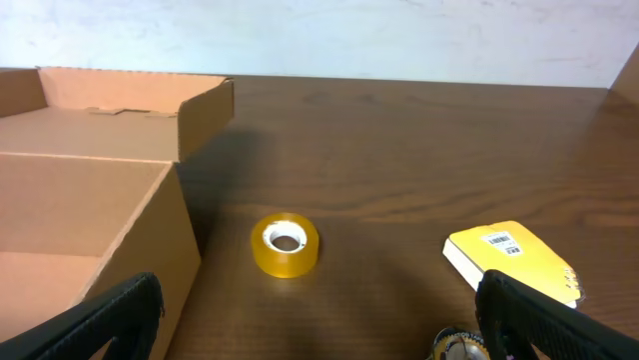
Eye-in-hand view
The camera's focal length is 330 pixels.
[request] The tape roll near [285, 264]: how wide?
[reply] 5.3 cm
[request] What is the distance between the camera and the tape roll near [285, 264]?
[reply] 24.9 cm
